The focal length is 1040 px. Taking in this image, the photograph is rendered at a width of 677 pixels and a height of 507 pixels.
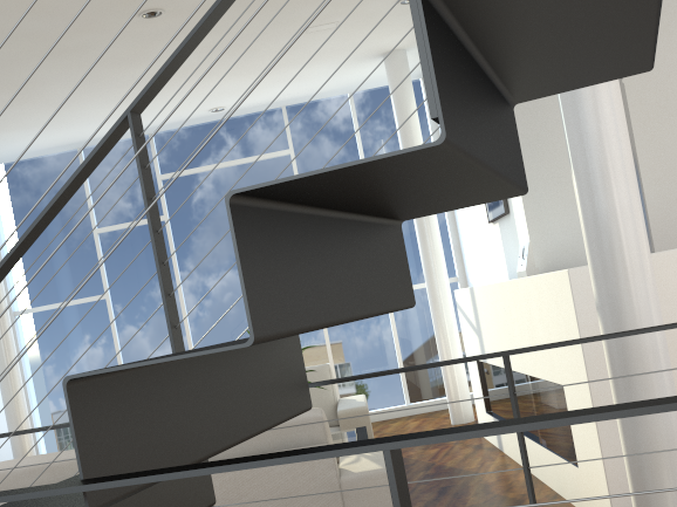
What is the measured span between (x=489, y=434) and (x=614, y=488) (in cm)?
241

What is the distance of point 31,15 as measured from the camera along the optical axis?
466cm

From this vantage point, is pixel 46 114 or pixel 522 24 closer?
pixel 522 24

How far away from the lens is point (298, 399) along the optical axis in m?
1.99

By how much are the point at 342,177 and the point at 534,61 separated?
556 mm

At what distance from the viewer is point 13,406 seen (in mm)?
6576

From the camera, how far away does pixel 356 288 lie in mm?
1602

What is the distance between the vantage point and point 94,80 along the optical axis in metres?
5.94

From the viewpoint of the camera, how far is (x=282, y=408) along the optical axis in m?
1.90

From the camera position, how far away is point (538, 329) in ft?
12.7

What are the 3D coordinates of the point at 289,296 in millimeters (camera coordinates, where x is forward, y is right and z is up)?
(1278, -60, -53)

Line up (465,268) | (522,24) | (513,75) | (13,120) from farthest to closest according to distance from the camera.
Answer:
1. (465,268)
2. (13,120)
3. (513,75)
4. (522,24)

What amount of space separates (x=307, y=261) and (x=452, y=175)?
220 millimetres

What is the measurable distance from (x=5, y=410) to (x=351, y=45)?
10.5ft

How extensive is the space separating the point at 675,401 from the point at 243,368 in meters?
0.91

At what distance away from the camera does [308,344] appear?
7.68 meters

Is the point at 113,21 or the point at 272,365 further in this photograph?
the point at 113,21

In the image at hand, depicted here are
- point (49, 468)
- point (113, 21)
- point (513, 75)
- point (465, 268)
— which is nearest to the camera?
point (513, 75)

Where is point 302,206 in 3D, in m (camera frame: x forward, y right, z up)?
(1.39, -0.05, 0.06)

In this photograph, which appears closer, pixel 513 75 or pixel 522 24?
pixel 522 24

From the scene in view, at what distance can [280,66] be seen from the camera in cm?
653

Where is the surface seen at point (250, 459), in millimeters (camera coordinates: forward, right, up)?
(1086, -93, -219)

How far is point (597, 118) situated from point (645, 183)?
268 cm
